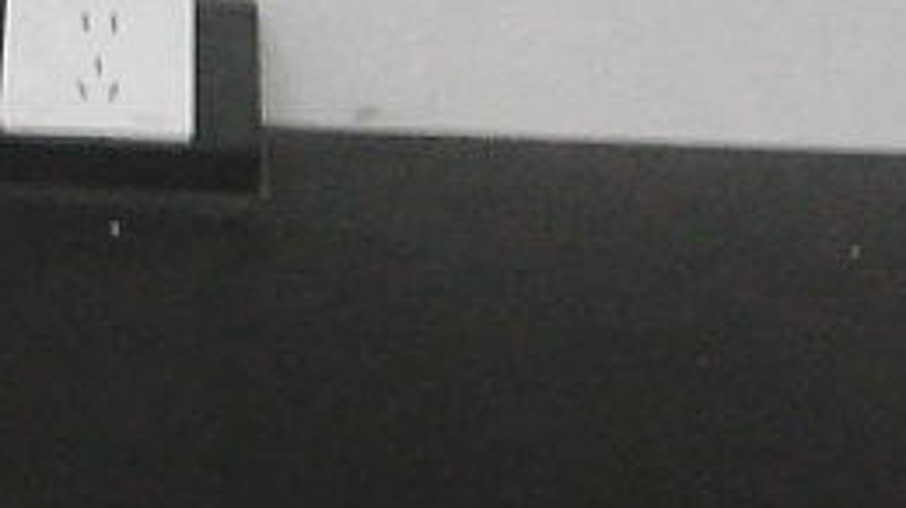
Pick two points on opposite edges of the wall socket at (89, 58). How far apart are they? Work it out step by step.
Actual size ≈ 8.5 cm
Edges: (0, 54), (192, 64)
Apparent size = √((192 - 0)² + (64 - 54)²) = 192 px
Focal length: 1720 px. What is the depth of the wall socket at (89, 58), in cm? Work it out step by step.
Distance from the camera = focal length × actual size / apparent size = 1720 × 8.5 / 192 = 76.1 cm
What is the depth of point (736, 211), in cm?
82.8
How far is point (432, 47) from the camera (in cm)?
85.1
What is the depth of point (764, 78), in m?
0.881
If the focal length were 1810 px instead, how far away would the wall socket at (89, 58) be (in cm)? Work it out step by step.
Distance from the camera = focal length × actual size / apparent size = 1810 × 8.5 / 192 = 80.1 cm
